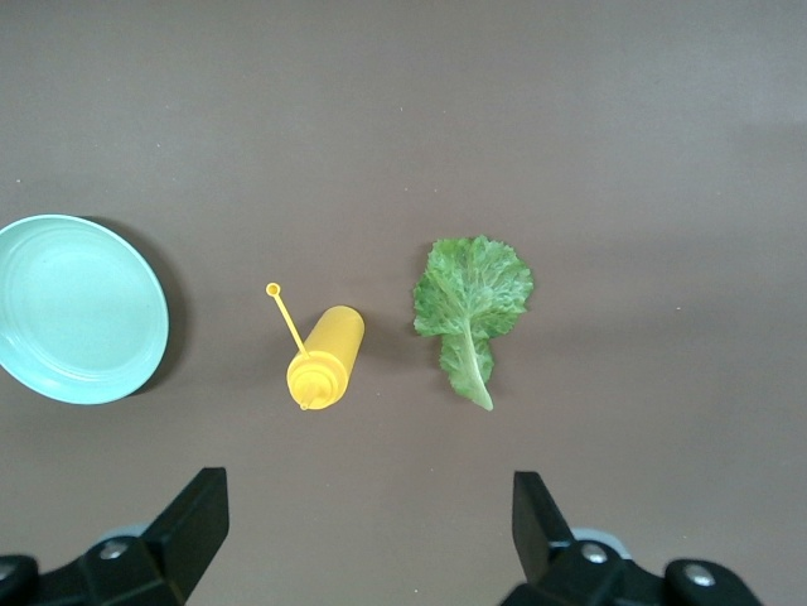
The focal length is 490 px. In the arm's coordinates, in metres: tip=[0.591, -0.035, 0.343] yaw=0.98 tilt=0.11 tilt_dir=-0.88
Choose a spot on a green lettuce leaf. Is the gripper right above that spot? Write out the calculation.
Green lettuce leaf: pixel (474, 287)
Going straight down, the gripper lands at: (402, 289)
Error right in the picture ≈ 0.072 m
Error up in the picture ≈ 0.005 m
Picture right, in the arm's axes = (cos(yaw), sin(yaw)) = (cos(0.98), sin(0.98)) = (0.557, 0.830)
Picture up, in the arm's axes = (-sin(yaw), cos(yaw)) = (-0.830, 0.557)
Move = error right × picture right + error up × picture up = 0.072 × (0.557, 0.830) + 0.005 × (-0.830, 0.557) = (0.036, 0.063) m
New position = tip + move = (0.591, -0.035) + (0.036, 0.063) = (0.627, 0.028) m
Distance to move = √(0.036² + 0.063²) = 0.073 m
Lined up (within 0.02 m)? 0.073 ≥ 0.02, so no
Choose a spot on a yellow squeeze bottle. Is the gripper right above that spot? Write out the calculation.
Yellow squeeze bottle: pixel (318, 375)
Going straight down, the gripper lands at: (402, 289)
Error right in the picture ≈ -0.059 m
Error up in the picture ≈ -0.036 m
Picture right, in the arm's axes = (cos(yaw), sin(yaw)) = (cos(0.98), sin(0.98)) = (0.557, 0.830)
Picture up, in the arm's axes = (-sin(yaw), cos(yaw)) = (-0.830, 0.557)
Move = error right × picture right + error up × picture up = -0.059 × (0.557, 0.830) + (-0.036) × (-0.830, 0.557) = (-0.003, -0.069) m
New position = tip + move = (0.591, -0.035) + (-0.003, -0.069) = (0.588, -0.104) m
Distance to move = √((-0.003)² + (-0.069)²) = 0.069 m
Lined up (within 0.02 m)? 0.069 ≥ 0.02, so no
